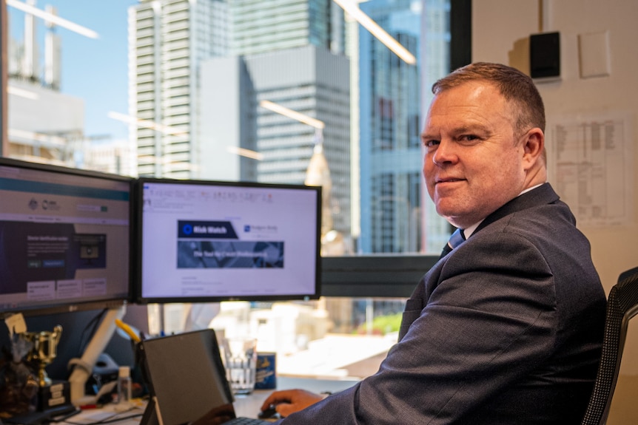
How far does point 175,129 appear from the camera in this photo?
3324mm

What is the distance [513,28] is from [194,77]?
1.85m

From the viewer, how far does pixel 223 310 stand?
256 cm

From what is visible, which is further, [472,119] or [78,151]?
[78,151]

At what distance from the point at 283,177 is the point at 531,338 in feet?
6.68

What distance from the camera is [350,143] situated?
107 inches

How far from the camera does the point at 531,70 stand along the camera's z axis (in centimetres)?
192

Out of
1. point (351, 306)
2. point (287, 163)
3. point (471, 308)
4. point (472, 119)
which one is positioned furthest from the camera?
point (287, 163)

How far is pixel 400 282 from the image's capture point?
2203 millimetres

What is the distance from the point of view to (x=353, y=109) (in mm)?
2736

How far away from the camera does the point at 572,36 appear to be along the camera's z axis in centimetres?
189

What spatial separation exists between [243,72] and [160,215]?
5.16 feet

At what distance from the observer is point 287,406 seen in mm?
1446

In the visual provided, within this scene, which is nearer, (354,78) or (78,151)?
(354,78)

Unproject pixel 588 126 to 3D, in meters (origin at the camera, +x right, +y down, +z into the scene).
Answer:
(0.83, -0.27, 1.87)

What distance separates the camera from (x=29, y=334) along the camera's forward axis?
154 centimetres

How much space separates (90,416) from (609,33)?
1.84m

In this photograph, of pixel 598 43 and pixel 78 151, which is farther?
pixel 78 151

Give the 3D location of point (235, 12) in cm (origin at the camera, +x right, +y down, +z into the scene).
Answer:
(-43, -103, 313)

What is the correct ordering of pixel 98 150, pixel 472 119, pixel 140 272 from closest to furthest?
pixel 472 119, pixel 140 272, pixel 98 150

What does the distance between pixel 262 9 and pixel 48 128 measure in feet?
5.00

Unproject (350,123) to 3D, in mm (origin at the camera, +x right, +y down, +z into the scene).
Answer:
(142, -400, 2738)

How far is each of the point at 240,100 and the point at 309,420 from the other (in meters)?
2.32
